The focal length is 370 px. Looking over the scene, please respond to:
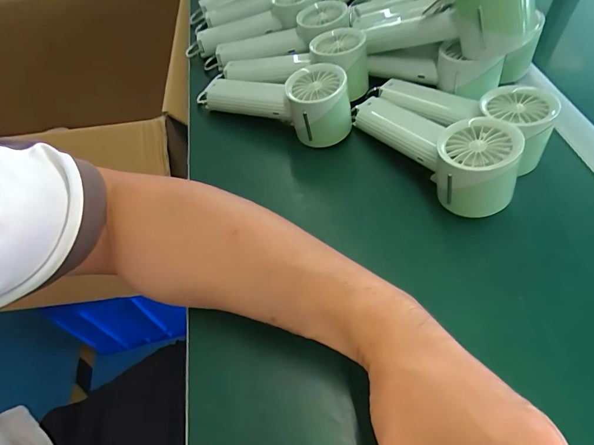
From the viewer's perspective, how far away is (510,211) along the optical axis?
33.8 cm

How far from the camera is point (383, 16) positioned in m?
0.488

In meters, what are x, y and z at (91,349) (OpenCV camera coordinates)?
(-0.577, 0.357, 1.029)

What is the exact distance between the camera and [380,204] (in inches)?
13.92

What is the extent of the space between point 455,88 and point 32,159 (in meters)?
0.377

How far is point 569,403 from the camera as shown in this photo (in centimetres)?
26.4

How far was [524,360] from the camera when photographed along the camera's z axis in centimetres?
28.8

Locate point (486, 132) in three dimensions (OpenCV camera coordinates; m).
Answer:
(0.157, -0.075, 0.305)

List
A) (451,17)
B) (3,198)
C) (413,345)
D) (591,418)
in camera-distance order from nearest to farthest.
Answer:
1. (413,345)
2. (3,198)
3. (591,418)
4. (451,17)

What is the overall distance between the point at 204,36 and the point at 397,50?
0.266 metres

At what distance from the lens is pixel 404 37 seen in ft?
1.294

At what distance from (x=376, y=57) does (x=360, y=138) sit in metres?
0.106

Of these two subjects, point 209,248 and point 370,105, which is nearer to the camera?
point 209,248

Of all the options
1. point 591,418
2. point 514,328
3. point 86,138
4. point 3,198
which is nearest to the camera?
point 3,198

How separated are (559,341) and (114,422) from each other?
42.7 centimetres

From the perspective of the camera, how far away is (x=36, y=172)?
24.0 cm

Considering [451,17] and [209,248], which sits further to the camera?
[451,17]

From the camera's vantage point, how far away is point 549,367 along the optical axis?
0.280 metres

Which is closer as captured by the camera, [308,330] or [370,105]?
[308,330]

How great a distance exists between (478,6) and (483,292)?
0.820 feet

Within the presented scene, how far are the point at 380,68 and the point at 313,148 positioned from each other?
0.135 meters

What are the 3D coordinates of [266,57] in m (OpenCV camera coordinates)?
(-0.038, -0.201, 0.447)

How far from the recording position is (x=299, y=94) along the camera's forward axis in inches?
14.26
